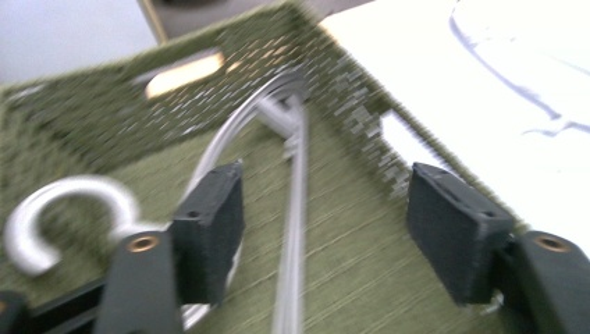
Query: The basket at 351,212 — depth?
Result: Around 278 mm
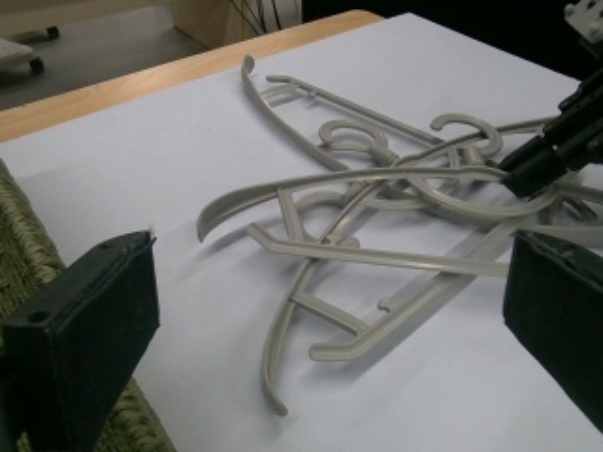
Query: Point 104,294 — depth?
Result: Around 71 mm
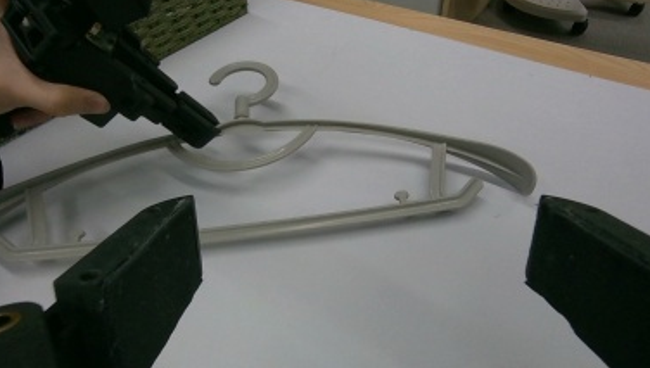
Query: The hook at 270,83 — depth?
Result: Around 378 mm
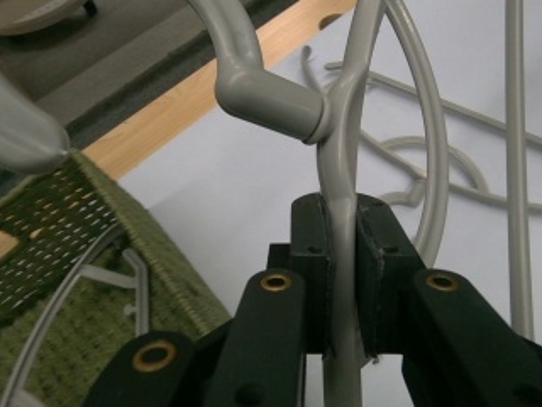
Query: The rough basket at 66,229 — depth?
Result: Around 355 mm
